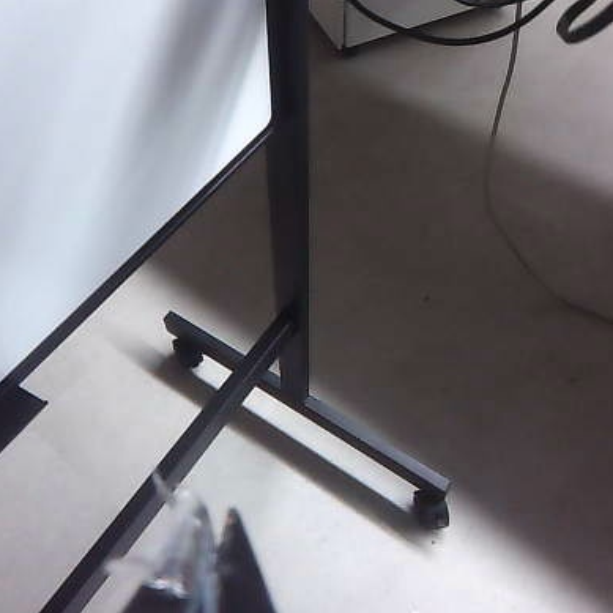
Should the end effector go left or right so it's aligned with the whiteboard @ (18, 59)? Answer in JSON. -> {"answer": "left"}
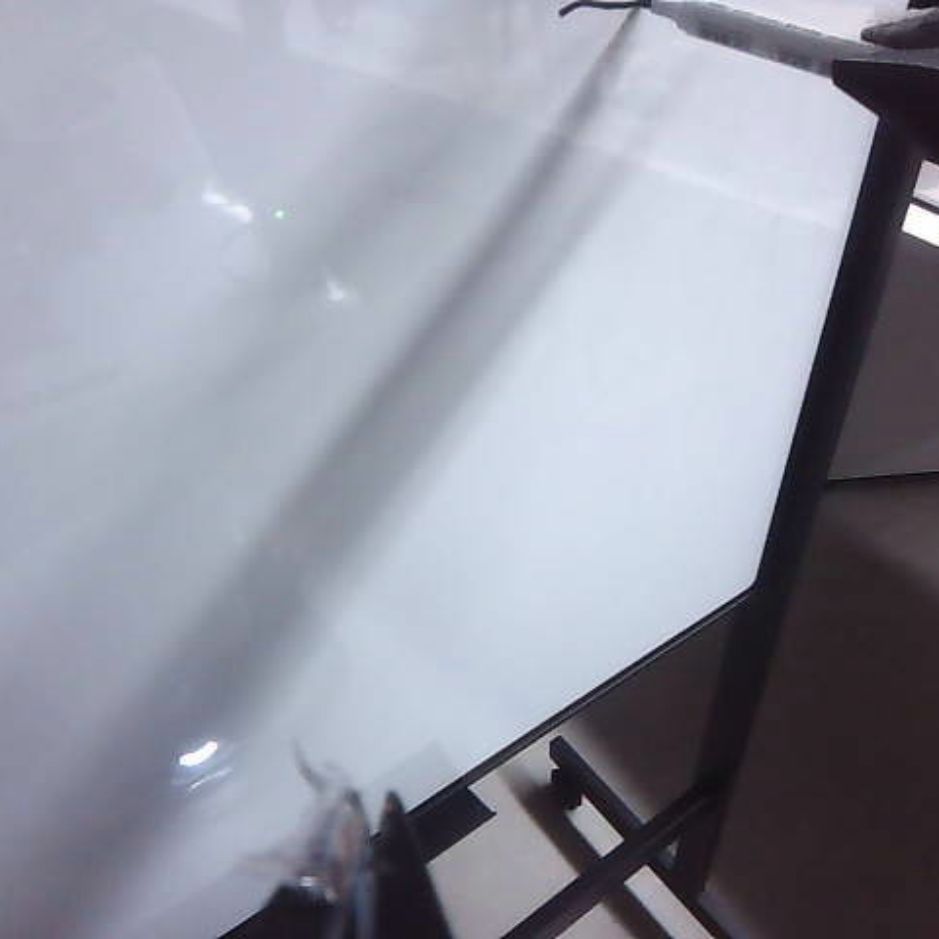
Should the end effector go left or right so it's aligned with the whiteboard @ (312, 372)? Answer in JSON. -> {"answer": "left"}
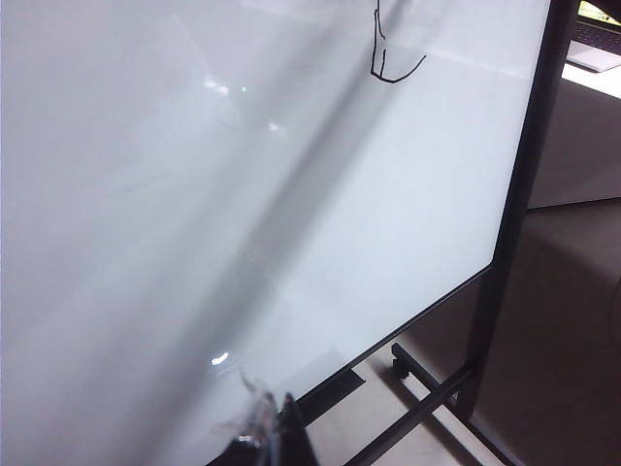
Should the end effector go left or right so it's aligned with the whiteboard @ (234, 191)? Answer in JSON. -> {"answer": "left"}
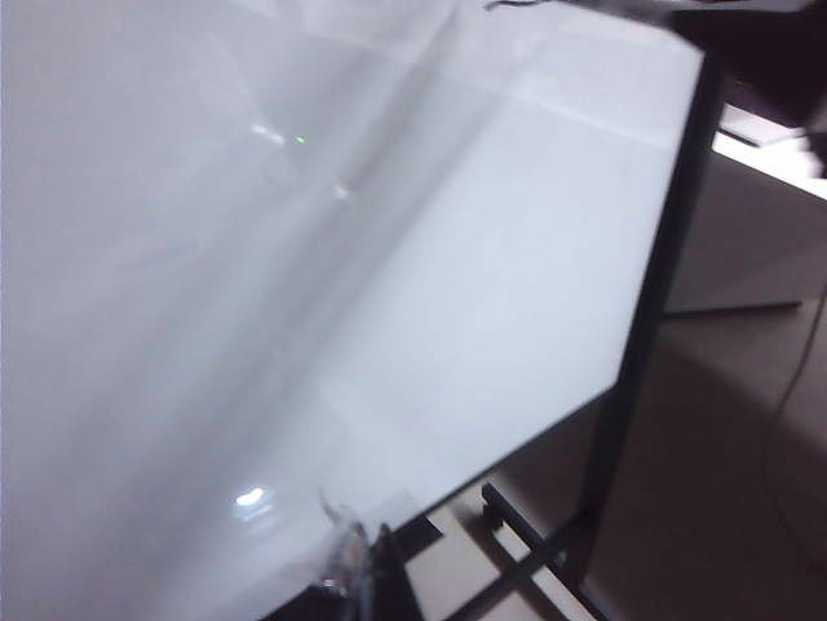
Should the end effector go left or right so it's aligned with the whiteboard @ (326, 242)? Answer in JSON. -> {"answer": "left"}
